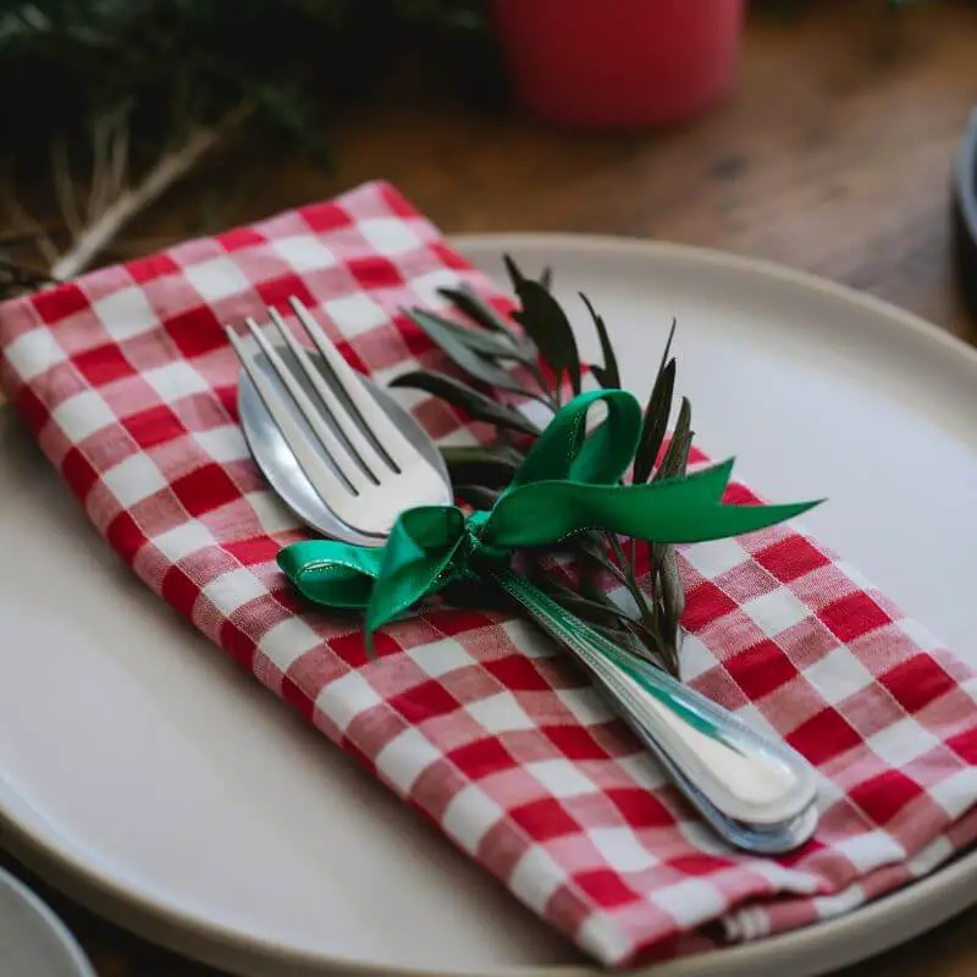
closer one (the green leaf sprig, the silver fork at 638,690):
the silver fork
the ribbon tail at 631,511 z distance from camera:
0.528 m
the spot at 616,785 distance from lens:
0.495 m
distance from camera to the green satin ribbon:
0.537 m
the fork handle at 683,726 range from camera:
0.493 m
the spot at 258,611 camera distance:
0.541 m
